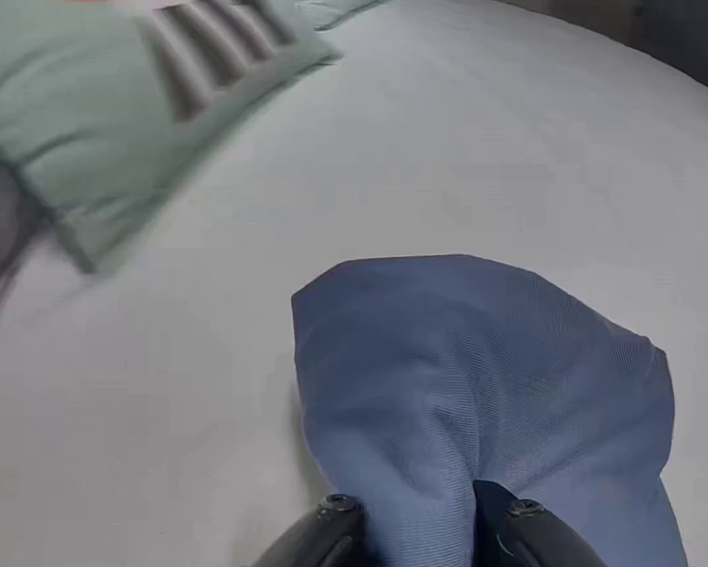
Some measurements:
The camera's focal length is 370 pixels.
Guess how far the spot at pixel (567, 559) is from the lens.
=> Roughly 2.1 in
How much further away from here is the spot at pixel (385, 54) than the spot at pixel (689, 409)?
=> Roughly 12.4 in
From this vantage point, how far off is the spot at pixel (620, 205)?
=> Roughly 11.0 in
